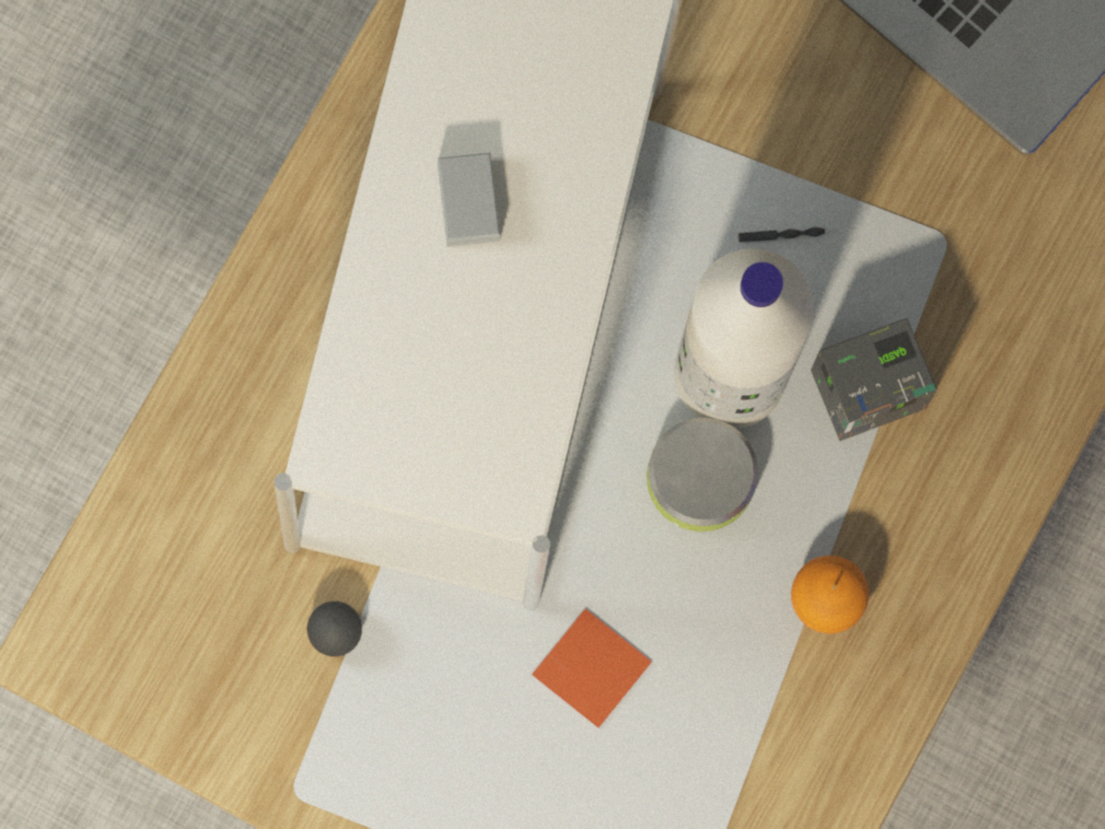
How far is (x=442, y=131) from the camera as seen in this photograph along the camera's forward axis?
311.3 cm

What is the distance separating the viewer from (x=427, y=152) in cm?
310.9

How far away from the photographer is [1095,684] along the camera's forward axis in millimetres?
4004

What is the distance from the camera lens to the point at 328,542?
329.9 centimetres

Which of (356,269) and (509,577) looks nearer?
(356,269)

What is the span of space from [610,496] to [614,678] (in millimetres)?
143

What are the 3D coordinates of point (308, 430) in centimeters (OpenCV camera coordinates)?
(-17.5, 1.2, 306.5)

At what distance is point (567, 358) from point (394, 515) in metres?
0.28

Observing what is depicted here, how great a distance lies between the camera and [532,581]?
3179 millimetres

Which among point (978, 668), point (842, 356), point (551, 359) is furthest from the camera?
point (978, 668)

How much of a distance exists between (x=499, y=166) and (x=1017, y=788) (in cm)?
112.4

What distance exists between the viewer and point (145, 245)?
4059mm

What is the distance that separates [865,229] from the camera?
3381mm

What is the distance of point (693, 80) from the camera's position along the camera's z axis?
11.162 feet

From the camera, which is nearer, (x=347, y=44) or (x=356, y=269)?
(x=356, y=269)

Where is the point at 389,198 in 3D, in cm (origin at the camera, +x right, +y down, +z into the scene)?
(-11.8, -15.6, 310.1)

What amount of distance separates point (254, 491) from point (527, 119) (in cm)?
40.4
